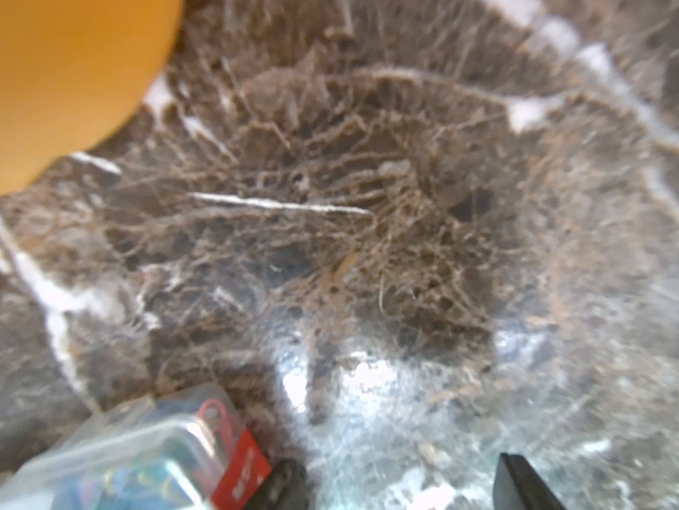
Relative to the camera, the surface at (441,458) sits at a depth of 105 millimeters.
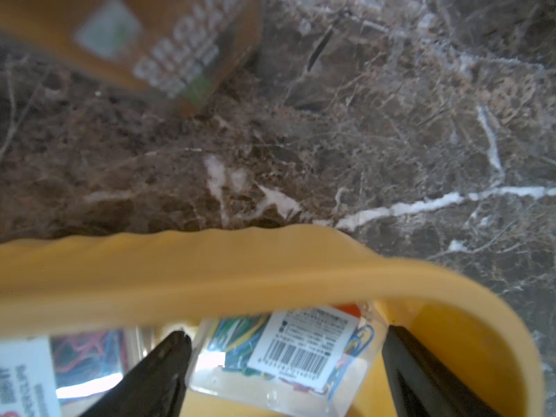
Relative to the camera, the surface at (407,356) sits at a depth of 77 millimeters.
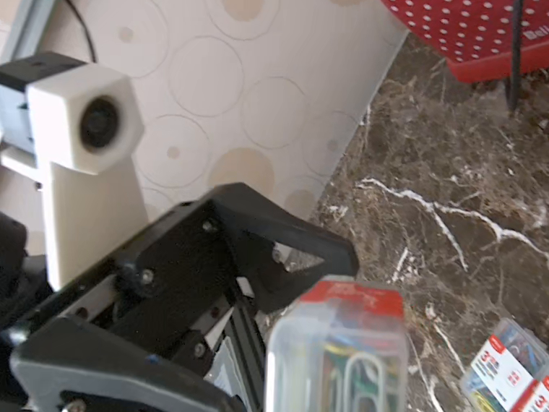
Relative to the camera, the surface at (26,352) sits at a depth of 174 millimeters.
